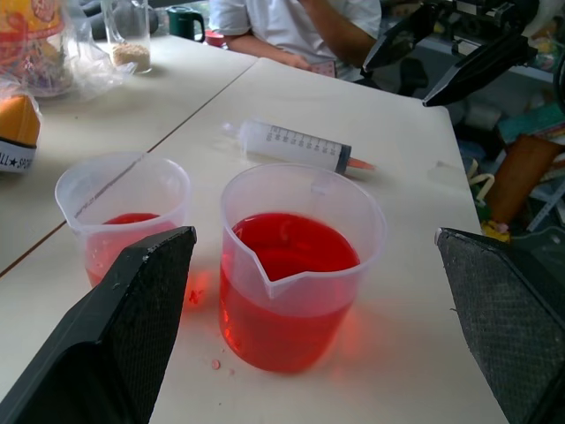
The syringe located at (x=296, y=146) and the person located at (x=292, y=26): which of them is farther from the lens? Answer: Farther: the person
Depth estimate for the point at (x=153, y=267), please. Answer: The point at (x=153, y=267) sits about 73 mm away.
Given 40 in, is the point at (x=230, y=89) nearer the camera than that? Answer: Yes
